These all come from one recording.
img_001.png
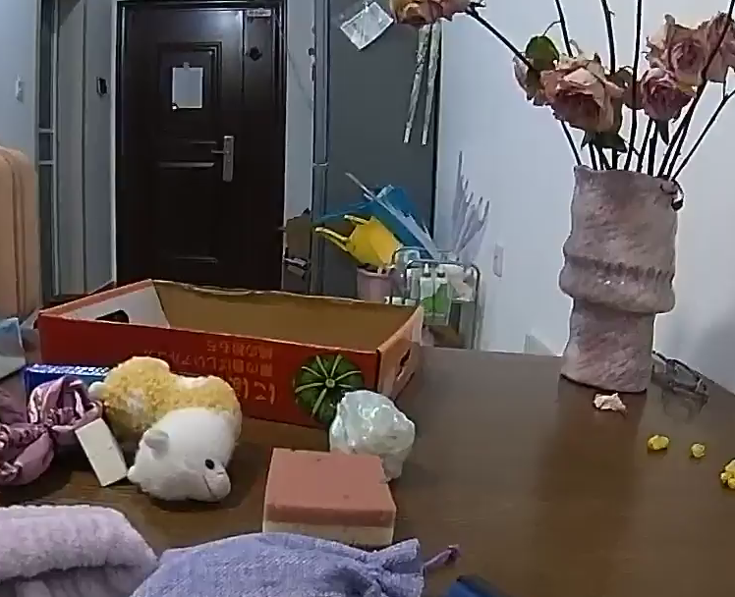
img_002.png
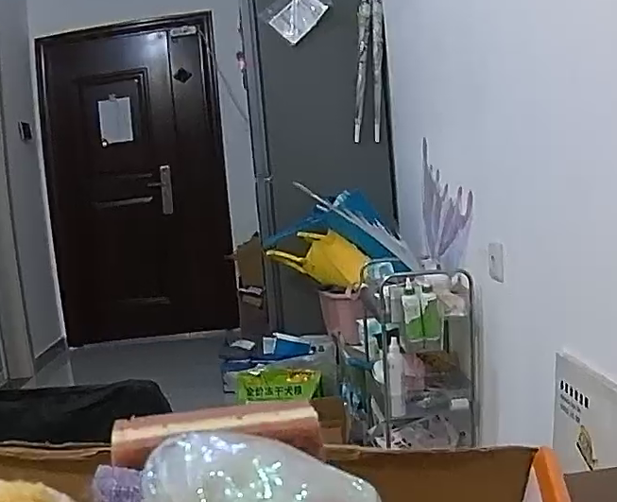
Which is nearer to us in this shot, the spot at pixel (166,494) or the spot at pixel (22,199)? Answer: the spot at pixel (166,494)
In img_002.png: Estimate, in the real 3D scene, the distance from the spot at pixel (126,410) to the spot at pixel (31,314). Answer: approx. 3.21 m
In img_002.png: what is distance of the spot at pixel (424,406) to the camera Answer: approx. 1.86 m
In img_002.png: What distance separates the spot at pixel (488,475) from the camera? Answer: approx. 0.26 m
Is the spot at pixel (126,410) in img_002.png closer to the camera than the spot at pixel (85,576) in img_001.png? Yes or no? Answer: no
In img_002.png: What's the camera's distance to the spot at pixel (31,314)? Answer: approx. 3.90 m
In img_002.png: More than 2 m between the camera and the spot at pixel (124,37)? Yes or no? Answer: yes
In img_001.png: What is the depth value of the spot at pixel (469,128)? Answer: approx. 2.64 m
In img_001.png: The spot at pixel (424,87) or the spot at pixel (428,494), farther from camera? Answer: the spot at pixel (424,87)
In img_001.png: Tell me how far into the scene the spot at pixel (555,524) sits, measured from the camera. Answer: approx. 0.46 m
